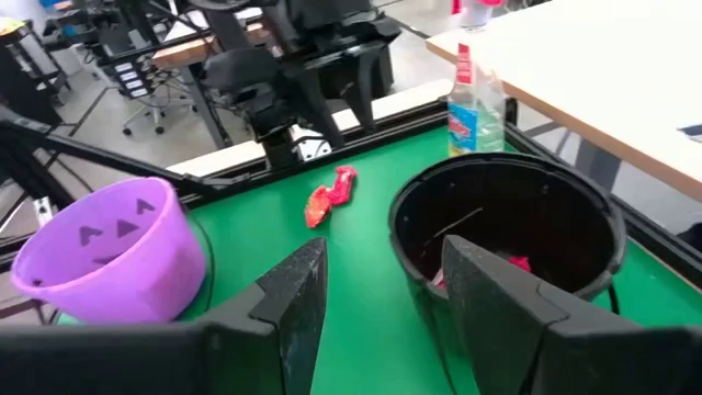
Could you check whether the purple bucket at (135, 267) is right or left of the gripper in this image?
left
Tell me: left or right, which way does the black bucket at (506, 199) have to move in this photo to be in line with the gripper?
left
relative to the black bucket at (506, 199), is the purple bucket at (135, 267) down or up in the photo
down
